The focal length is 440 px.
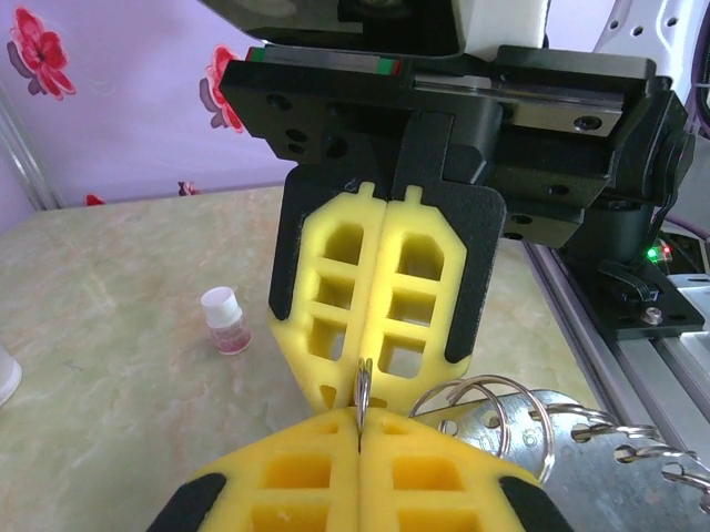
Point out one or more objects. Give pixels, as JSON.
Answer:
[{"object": "keyring", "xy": [363, 388]}]

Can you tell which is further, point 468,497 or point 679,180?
point 679,180

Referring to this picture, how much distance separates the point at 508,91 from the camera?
103 mm

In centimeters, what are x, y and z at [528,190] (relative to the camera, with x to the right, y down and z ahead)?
(5.0, -2.2, 12.6)

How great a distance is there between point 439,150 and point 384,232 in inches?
0.87

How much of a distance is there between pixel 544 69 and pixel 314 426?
3.57 inches

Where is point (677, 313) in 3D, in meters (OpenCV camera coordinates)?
(0.236, 0.035, 0.316)

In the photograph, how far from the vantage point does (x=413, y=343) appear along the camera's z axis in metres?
0.102

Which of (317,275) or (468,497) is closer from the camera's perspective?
(468,497)

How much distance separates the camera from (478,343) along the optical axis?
331 mm

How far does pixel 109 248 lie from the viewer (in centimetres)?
55.5

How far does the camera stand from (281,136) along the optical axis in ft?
0.418

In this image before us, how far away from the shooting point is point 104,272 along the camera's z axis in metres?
0.502

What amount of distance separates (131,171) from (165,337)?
449 millimetres

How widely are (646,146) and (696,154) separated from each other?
1.169 ft

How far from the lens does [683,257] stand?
1.261 feet

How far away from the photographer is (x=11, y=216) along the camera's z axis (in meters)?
0.683

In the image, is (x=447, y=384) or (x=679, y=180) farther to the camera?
(x=679, y=180)
